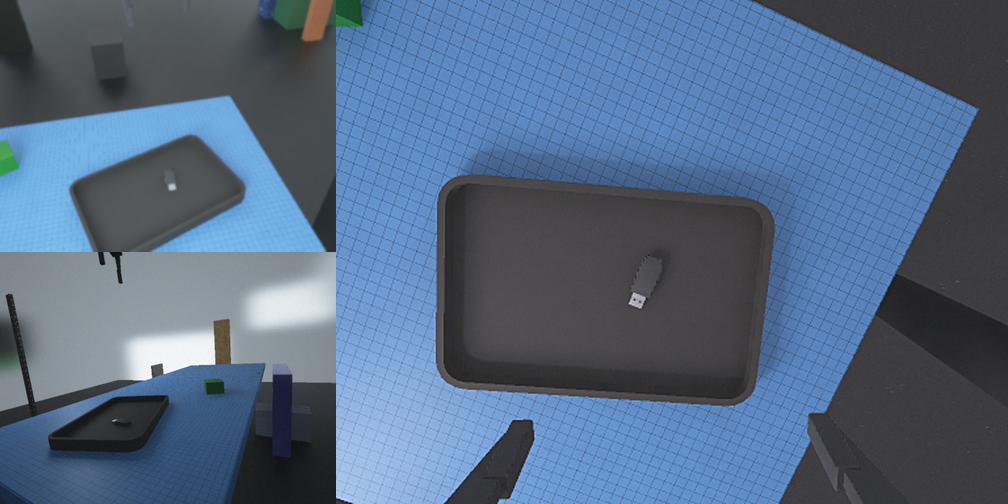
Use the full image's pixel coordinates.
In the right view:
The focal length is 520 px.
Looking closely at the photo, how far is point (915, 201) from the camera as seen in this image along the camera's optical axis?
1.518 feet

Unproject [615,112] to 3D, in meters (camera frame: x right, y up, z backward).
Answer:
(-0.048, 0.118, -0.440)

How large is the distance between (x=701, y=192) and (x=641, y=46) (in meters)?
0.131

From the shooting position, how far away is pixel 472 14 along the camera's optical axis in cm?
42.3

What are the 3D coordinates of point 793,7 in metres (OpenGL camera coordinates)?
(0.281, 0.566, -1.204)

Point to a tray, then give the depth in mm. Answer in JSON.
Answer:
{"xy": [575, 279], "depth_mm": 461}

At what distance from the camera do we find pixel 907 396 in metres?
1.385

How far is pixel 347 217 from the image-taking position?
1.467 feet

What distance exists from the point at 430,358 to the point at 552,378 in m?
0.110

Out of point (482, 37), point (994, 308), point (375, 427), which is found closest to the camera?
point (482, 37)

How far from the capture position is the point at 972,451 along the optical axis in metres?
1.422

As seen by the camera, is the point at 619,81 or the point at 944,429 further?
the point at 944,429

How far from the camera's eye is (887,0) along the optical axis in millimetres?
1209

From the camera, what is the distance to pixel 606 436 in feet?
1.612

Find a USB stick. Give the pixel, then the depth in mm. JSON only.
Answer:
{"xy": [644, 280], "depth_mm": 454}

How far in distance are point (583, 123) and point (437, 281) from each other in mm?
182

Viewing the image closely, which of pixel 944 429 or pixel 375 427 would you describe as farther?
pixel 944 429

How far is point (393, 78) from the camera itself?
429mm

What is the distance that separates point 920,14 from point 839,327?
1055mm
